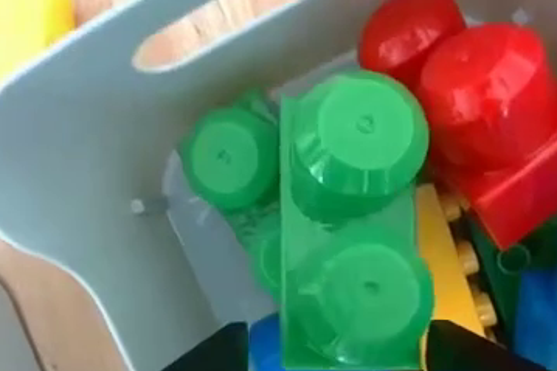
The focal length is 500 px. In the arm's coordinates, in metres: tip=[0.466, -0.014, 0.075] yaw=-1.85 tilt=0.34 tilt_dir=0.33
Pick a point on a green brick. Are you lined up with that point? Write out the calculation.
Green brick: pixel (356, 238)
Where the gripper would land: (336, 341)
Gap right in the image: about 0.005 m
Gap up in the image: about 0.023 m
Image right, in the arm's axes = (cos(yaw), sin(yaw)) = (cos(-1.85), sin(-1.85)) = (-0.276, -0.961)
Image up, in the arm's axes = (-sin(yaw), cos(yaw)) = (0.961, -0.276)
Move = gap right * image right + gap up * image up = 0.005 * (-0.276, -0.961) + 0.023 * (0.961, -0.276) = (0.021, -0.011) m
Goal = tip + move = (0.466, -0.014) + (0.021, -0.011) = (0.487, -0.025) m
Distance to move = sqrt(0.021^2 + (-0.011)^2) = 0.024 m
Lined up (within 0.02 m)? 0.024 >= 0.02, so no
